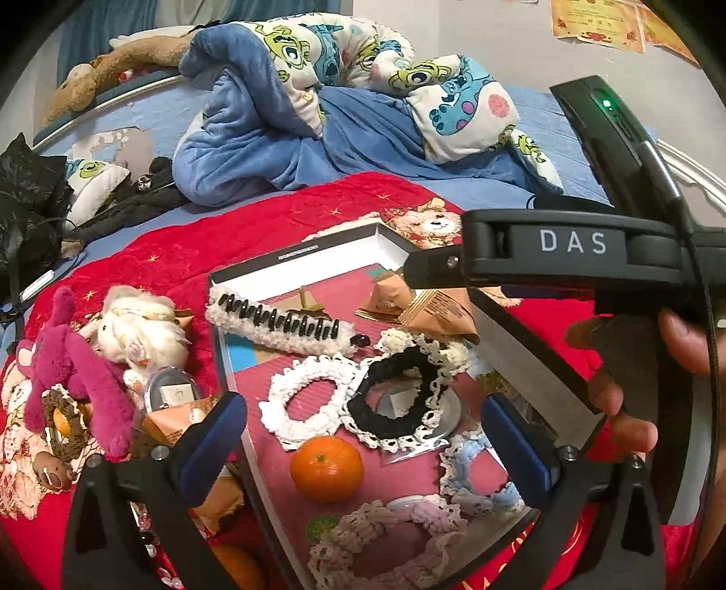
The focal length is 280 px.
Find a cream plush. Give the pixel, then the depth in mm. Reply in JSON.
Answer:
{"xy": [141, 331], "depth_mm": 152}

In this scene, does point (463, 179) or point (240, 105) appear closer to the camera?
point (240, 105)

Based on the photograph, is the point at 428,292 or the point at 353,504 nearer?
the point at 353,504

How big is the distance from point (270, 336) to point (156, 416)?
0.352 ft

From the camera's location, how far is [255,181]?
1.956 ft

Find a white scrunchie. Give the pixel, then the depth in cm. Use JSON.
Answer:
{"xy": [304, 400], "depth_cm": 18.7}

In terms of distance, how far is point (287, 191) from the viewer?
24.91 inches

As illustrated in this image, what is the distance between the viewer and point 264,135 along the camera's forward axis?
1.925ft

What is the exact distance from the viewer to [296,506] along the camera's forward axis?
0.418ft

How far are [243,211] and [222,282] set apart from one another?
0.281m

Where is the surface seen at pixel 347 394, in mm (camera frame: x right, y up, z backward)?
(-10, -51, -166)

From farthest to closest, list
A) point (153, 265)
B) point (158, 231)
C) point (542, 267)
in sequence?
point (158, 231)
point (153, 265)
point (542, 267)

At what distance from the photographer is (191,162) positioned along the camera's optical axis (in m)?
0.504

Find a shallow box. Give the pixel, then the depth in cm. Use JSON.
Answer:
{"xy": [327, 248], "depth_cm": 31.8}

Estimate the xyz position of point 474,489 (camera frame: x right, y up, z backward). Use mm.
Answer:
(62, -99, -124)

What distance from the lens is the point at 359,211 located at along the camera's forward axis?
45.9 centimetres

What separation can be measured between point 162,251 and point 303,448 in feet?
1.443

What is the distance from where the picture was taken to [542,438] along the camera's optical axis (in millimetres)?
69

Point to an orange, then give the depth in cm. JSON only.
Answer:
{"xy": [327, 468], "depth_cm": 12.2}

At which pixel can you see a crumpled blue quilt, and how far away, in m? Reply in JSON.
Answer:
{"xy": [272, 150], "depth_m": 0.596}

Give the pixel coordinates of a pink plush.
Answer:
(77,363)

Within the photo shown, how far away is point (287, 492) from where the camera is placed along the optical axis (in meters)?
0.134

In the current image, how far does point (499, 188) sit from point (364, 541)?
0.840 meters
